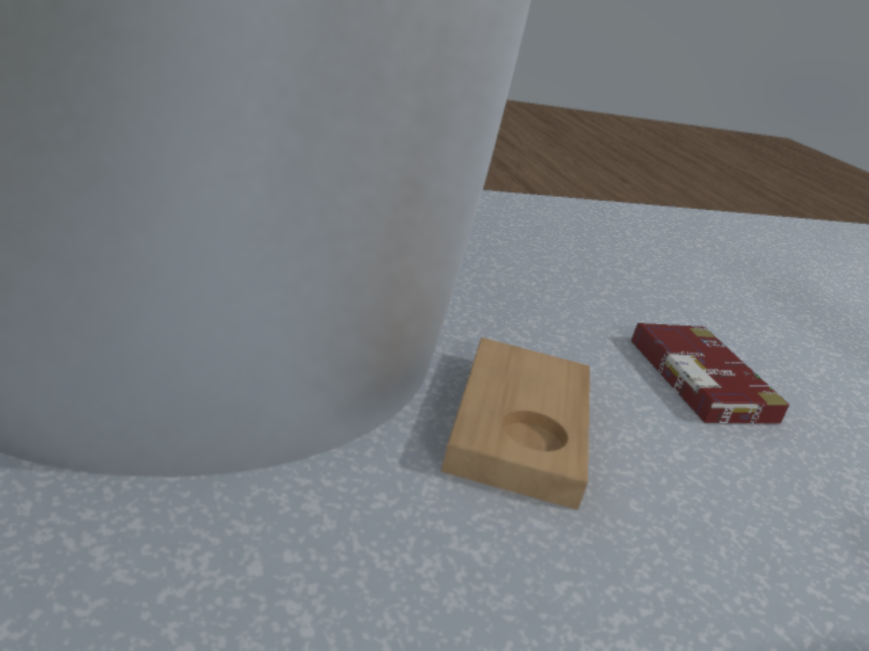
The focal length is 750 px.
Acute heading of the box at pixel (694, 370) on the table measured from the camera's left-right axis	76°
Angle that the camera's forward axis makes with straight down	63°
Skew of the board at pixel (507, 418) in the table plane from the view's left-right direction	79°
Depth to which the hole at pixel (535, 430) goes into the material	5 millimetres
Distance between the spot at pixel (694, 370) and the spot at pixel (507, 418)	106 millimetres
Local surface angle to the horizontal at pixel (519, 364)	0°
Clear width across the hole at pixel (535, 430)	23 millimetres
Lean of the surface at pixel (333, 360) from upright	4°
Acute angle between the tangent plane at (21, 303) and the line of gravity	3°
